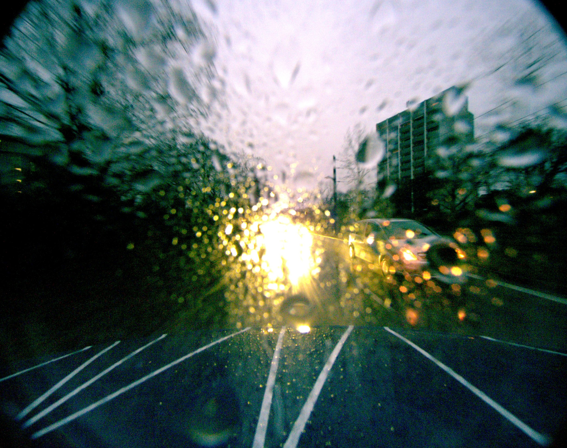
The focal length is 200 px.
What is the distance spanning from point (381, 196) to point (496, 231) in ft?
85.6

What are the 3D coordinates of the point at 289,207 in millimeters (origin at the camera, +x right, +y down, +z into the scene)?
(1598, -6231, 65197)

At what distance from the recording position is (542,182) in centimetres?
2319

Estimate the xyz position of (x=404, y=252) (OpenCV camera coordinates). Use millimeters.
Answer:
(3217, 715, 5348)

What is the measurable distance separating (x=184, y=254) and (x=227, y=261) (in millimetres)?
1808

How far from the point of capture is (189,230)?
13.1 metres

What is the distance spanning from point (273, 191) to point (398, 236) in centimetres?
3092

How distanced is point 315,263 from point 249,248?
17.7 feet

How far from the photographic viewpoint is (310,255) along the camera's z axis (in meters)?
10.5

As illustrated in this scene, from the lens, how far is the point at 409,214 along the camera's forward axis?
43.7 m

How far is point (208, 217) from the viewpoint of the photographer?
20465 millimetres

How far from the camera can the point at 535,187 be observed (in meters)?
26.0

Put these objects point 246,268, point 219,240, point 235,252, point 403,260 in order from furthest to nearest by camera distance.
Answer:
1. point 219,240
2. point 235,252
3. point 246,268
4. point 403,260

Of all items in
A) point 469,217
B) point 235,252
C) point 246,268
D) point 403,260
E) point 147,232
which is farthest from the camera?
point 469,217

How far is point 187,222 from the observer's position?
567 inches

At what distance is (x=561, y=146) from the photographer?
52.7ft

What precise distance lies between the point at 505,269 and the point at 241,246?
1192cm

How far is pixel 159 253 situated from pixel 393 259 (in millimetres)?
8207

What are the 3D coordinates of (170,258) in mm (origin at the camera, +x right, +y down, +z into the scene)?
(-4350, 1218, 7612)

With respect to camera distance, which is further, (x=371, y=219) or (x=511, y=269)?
(x=371, y=219)

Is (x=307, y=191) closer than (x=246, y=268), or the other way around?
(x=246, y=268)

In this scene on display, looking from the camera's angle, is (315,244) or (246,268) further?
(315,244)

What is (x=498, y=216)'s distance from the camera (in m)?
24.7
